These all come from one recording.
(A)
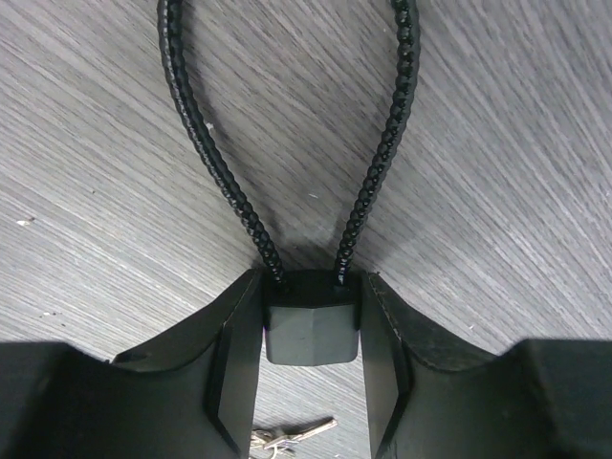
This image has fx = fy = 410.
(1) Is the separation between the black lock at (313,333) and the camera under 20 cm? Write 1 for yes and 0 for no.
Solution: 1
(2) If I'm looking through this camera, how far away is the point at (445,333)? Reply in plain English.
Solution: Close to 8.8 cm.
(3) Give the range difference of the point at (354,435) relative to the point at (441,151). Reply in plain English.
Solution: Around 10.6 cm deeper.
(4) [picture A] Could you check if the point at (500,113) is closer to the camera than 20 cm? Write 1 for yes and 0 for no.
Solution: 1
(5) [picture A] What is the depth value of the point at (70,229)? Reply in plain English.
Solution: The camera is 13.8 cm from the point at (70,229).
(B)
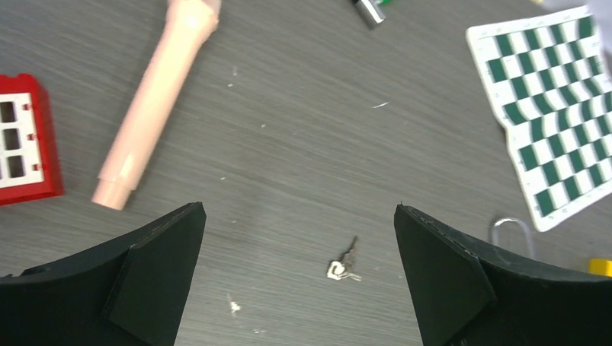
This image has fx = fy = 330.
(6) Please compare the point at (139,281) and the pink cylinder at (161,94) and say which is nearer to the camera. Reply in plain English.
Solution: That's the point at (139,281).
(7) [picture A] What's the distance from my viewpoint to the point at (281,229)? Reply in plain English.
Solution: 13.7 cm, roughly.
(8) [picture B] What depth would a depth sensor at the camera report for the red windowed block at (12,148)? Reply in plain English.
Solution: 24.9 cm from the camera.
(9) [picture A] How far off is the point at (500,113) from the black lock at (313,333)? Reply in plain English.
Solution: I'd say 8.9 cm.
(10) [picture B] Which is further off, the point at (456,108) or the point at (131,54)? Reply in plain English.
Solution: The point at (456,108) sits farther back.
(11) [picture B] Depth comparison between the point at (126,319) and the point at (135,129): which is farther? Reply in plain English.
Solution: The point at (135,129) is farther.
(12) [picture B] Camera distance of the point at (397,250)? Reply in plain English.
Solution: Estimated at 39.9 cm.
